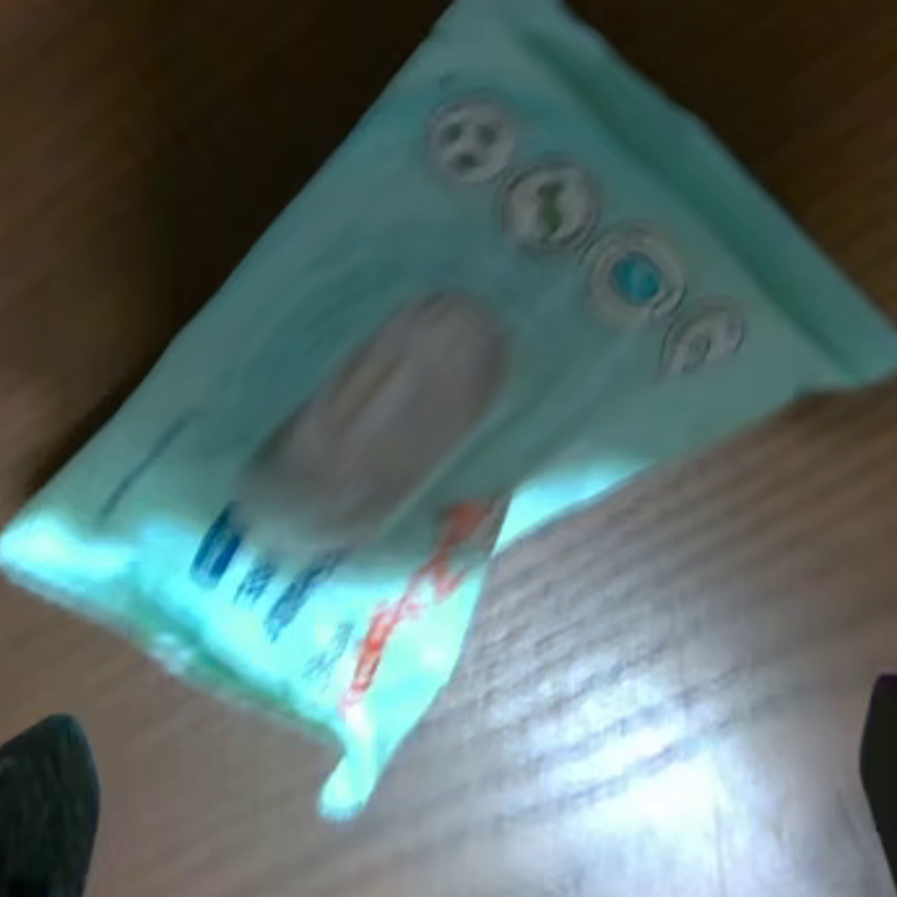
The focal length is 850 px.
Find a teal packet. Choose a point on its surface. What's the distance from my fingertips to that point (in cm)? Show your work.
Where the fingertips would meet: at (451, 774), depth ≈ 9.5 cm
Teal packet: at (531, 300), depth ≈ 11.8 cm
Forward = object depth − fingertip depth = 11.8 − 9.5 = 2.3 cm
Right of the fingertips ≈ 1.1 cm
Down from the fingertips ≈ -5.8 cm
Straight-line distance = √(forward² + right² + down²) = √(2.3² + 1.1² + (-5.8)²) = 6.3 cm
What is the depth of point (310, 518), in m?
0.126
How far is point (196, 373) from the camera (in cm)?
12.8
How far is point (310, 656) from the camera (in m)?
0.134
